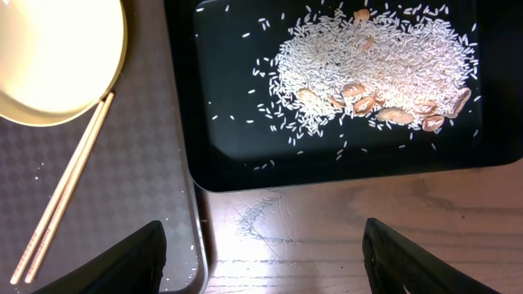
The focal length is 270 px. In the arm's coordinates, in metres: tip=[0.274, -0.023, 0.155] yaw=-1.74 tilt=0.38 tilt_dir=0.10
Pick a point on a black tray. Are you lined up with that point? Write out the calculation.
Black tray: pixel (233, 146)
Where the gripper would land: (277, 171)
Gap right in the picture ≈ -0.043 m
Gap up in the picture ≈ 0.023 m
Picture right, in the arm's axes = (cos(yaw), sin(yaw)) = (cos(-1.74), sin(-1.74)) = (-0.168, -0.986)
Picture up, in the arm's axes = (-sin(yaw), cos(yaw)) = (0.986, -0.168)
Move = gap right × picture right + gap up × picture up = -0.043 × (-0.168, -0.986) + 0.023 × (0.986, -0.168) = (0.030, 0.039) m
Goal = tip + move = (0.274, -0.023) + (0.030, 0.039) = (0.304, 0.016) m
Length of the move = √(0.030² + 0.039²) = 0.049 m
Lined up (within 0.02 m)? 0.049 ≥ 0.02, so no
